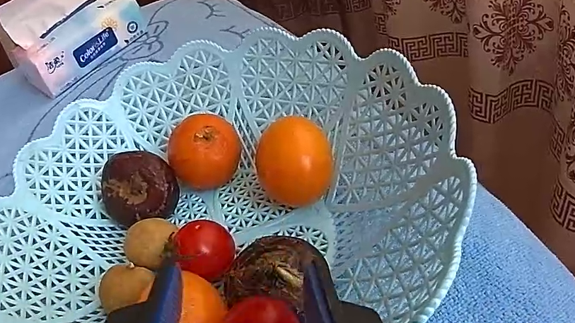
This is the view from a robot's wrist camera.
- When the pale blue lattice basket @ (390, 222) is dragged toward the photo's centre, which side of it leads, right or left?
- left
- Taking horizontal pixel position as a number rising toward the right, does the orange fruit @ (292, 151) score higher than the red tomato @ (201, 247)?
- yes
